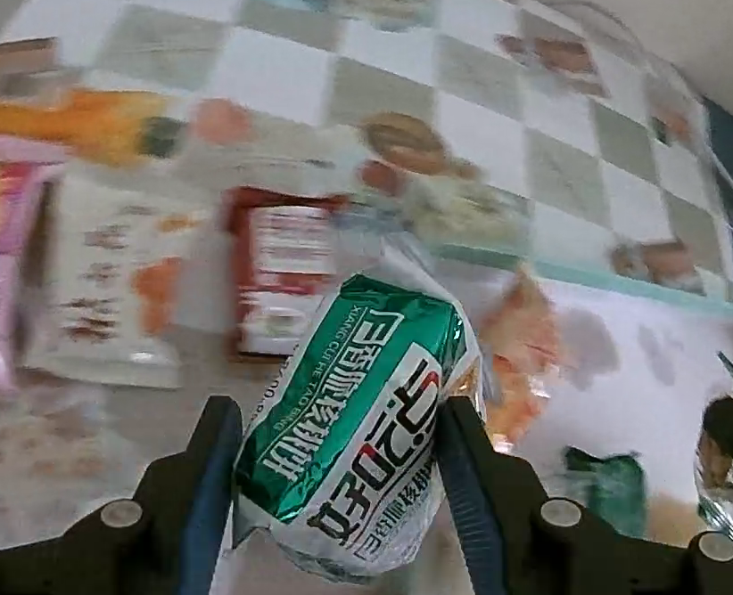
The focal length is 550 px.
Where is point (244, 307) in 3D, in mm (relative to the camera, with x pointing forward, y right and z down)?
(211, -48, 4)

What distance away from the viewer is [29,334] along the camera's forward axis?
0.646 ft

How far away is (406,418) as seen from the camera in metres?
0.10

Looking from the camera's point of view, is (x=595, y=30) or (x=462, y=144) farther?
(x=595, y=30)

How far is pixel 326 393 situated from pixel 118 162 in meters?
0.16

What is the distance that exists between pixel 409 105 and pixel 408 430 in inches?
9.84

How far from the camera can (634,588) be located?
0.218ft

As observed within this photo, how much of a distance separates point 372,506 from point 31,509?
15.9 centimetres

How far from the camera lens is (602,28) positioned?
40.8 cm

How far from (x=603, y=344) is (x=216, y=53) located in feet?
0.91

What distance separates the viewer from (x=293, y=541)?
0.316 feet

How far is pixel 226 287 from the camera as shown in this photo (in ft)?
0.78

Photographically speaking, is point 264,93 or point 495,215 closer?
point 264,93

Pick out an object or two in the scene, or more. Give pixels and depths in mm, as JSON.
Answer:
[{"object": "white tray", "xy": [649, 335], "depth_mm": 315}, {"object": "green-and-white biscuit packet", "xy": [366, 414], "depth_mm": 101}, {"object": "checked desk", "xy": [158, 33], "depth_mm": 271}]

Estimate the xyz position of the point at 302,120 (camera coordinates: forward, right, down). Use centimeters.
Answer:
(28.2, -3.4, -9.5)

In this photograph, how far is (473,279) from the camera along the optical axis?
0.906ft

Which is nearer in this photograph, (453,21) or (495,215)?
(495,215)

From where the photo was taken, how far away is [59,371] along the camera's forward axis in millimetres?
192
